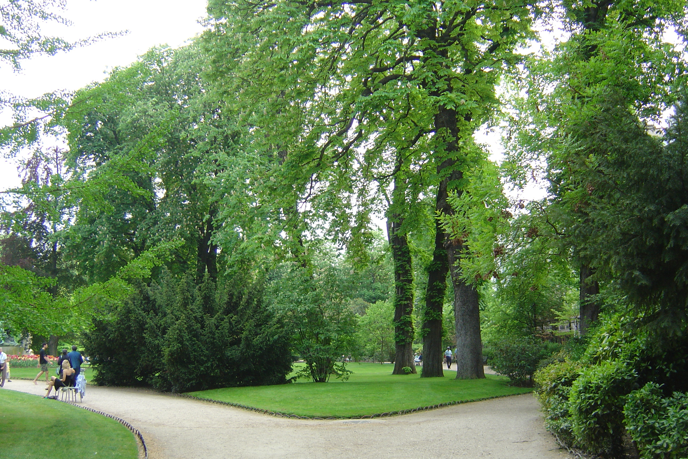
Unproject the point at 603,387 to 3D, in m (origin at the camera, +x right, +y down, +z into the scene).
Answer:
(3.21, 1.95, 6.55)

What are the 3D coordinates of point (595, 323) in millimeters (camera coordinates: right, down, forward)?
(5550, 2079, 11719)

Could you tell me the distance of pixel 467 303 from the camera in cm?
1672

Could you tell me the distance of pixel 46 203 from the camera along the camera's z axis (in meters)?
7.84

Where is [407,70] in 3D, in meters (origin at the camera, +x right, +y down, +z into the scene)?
(2.00, -4.99, 16.62)

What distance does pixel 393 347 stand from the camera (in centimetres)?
4259

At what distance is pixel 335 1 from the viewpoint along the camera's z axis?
43.0 ft

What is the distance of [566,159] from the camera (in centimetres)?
905

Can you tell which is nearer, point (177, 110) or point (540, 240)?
point (177, 110)

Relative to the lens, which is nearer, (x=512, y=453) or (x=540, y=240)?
(x=512, y=453)

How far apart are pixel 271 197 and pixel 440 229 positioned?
23.5ft

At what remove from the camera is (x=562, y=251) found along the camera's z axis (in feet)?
23.6

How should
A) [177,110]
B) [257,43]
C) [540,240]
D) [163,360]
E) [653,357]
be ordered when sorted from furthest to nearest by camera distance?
[163,360] > [257,43] > [540,240] > [177,110] > [653,357]

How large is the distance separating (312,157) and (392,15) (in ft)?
13.1

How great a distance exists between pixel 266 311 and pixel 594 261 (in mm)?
13656

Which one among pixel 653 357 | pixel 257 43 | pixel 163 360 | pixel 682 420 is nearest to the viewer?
pixel 682 420

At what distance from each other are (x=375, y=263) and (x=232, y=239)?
261 inches

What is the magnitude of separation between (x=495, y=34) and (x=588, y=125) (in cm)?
784

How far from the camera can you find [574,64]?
35.6ft

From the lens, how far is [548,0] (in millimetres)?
14070

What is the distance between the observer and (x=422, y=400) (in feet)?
43.4

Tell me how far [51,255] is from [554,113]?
108 feet

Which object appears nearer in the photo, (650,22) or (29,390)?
(650,22)
